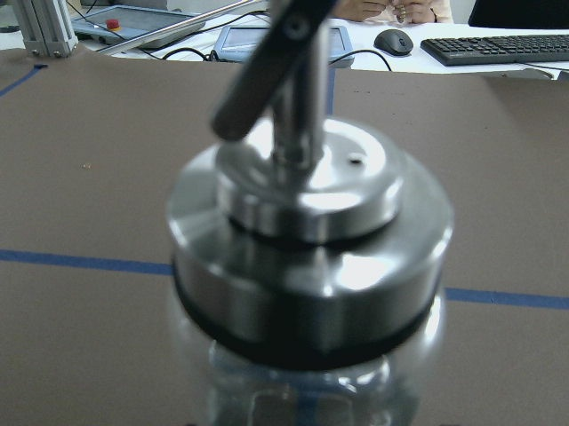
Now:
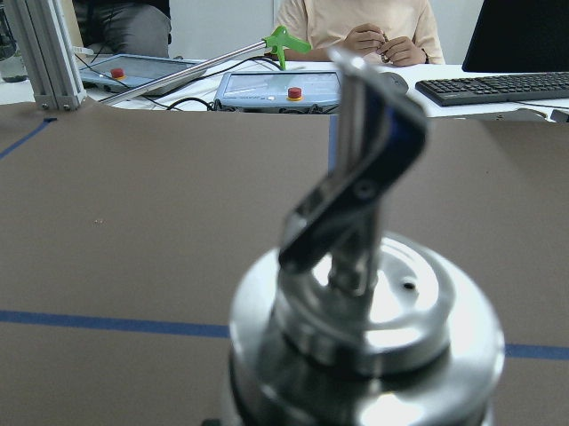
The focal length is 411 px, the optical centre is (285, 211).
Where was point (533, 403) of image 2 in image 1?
[512, 347]
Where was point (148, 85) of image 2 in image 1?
[143, 37]
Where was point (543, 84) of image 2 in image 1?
[553, 46]
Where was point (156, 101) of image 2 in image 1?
[152, 54]
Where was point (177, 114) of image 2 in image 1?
[171, 64]
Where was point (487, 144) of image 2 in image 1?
[488, 100]
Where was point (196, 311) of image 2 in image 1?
hidden
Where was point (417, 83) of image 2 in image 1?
[422, 42]
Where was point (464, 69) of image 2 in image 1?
[470, 23]
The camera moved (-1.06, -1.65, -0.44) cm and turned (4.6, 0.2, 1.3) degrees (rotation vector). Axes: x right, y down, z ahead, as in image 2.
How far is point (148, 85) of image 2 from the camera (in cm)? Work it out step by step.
In image 1: (143, 37)
Lens distortion: small
Corrected for the turn = (143, 37) rotated by (-4.6, -0.2, -1.3) degrees = (142, 78)
Shift in y = 78 - 85 = -7 px, too small to triangulate
Estimated depth ≈ 90.4 cm
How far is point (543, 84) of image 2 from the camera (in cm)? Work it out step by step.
In image 1: (553, 46)
Lens distortion: small
Corrected for the turn = (553, 46) rotated by (-4.6, -0.2, -1.3) degrees = (540, 78)
Shift in y = 78 - 84 = -6 px, too small to triangulate
Estimated depth ≈ 98.8 cm
